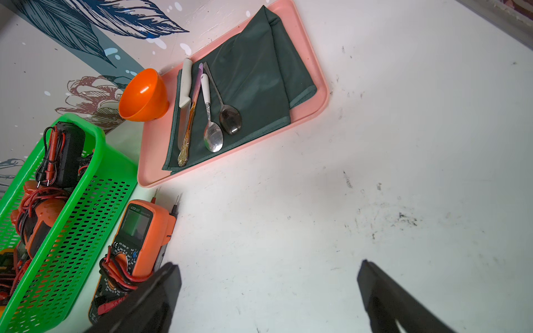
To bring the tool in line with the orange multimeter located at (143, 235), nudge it left.
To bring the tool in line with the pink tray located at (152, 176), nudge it left.
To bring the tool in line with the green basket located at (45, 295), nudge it left.
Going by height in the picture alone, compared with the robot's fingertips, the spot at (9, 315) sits lower.
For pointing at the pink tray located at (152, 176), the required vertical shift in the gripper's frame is down.
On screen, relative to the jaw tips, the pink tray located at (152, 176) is higher.
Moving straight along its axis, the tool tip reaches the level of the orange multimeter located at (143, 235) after 13.6cm.
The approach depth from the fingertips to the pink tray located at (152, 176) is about 25.6cm.
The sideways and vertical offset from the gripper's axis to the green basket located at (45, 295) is 35.7cm left and 22.0cm down.
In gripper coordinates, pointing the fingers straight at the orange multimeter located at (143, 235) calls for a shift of 18.3cm left and 11.9cm down.
